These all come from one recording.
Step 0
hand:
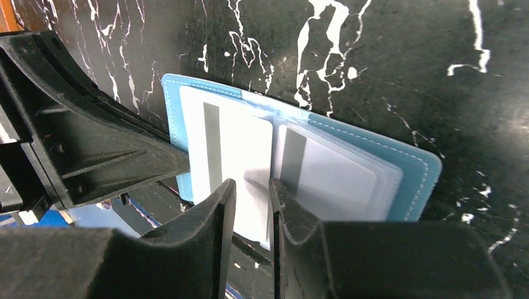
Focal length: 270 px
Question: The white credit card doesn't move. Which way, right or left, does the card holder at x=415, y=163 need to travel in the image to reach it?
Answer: Left

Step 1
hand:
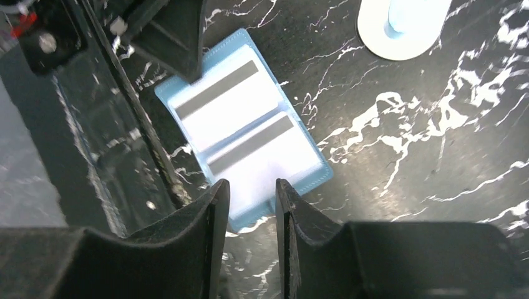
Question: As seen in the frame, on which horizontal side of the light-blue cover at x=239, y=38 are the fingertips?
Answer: Right

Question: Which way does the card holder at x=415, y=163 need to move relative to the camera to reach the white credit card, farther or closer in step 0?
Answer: Farther

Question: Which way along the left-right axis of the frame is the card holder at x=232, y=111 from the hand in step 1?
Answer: Left

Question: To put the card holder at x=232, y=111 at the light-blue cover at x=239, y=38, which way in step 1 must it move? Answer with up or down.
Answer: Up

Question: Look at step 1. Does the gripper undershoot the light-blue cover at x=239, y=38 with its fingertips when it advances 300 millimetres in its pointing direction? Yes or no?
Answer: No

